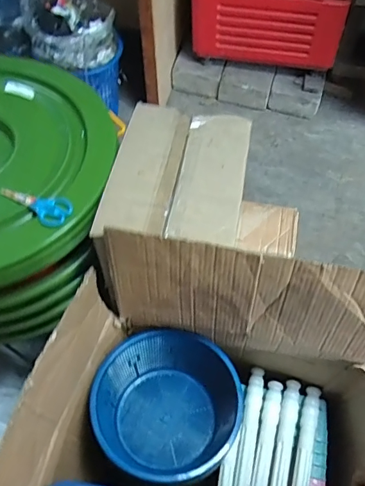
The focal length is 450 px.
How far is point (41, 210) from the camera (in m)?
0.677
